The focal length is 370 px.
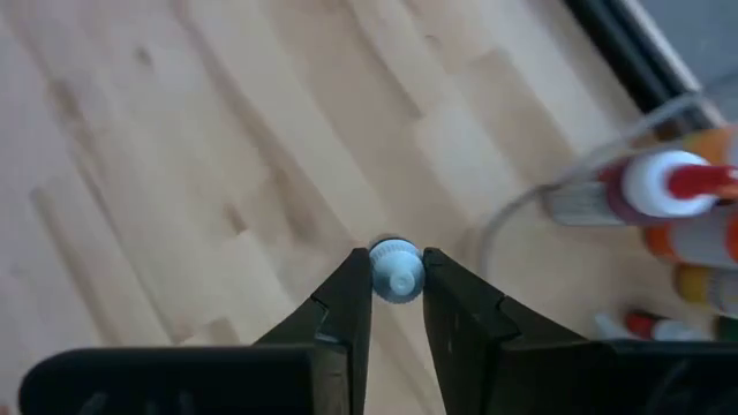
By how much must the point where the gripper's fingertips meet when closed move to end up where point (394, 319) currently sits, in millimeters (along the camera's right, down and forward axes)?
(9, 58, 145)

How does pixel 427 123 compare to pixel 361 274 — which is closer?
pixel 361 274

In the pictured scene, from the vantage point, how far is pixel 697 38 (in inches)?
10.04

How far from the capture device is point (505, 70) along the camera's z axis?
0.859ft

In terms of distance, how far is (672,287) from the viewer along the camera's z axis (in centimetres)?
24.4

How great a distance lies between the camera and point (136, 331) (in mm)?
265

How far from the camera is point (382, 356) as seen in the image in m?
0.253

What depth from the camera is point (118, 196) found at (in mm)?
273

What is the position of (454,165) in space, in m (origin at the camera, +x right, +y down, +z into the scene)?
(0.061, -0.028, 0.259)

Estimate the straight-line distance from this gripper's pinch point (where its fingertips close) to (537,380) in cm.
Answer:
6.0

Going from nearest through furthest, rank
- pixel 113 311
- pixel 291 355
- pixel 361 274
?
pixel 291 355 → pixel 361 274 → pixel 113 311

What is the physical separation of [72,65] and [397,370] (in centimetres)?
33.1

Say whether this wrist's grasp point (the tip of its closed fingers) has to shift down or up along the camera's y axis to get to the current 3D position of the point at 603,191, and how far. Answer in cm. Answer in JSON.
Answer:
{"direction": "up", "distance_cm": 2.6}

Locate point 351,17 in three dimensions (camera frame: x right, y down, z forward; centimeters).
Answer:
(-1.1, -13.8, 27.2)

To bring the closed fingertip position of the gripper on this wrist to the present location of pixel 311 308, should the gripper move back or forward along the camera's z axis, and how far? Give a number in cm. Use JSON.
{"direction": "back", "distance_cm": 3.9}

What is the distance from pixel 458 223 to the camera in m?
0.256

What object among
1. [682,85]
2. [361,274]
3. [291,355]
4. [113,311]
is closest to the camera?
[291,355]

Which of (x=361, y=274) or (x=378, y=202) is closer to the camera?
(x=361, y=274)

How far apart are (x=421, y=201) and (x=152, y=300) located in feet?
0.668

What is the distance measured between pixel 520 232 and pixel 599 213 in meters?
0.065

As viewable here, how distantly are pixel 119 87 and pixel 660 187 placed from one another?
0.342m

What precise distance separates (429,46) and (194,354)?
272 millimetres

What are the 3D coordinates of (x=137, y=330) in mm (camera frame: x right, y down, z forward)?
(-163, 89, 265)

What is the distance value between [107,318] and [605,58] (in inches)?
15.67

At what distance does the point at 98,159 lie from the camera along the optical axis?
0.276m

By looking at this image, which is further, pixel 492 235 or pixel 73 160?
pixel 73 160

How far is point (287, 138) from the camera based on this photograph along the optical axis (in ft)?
0.880
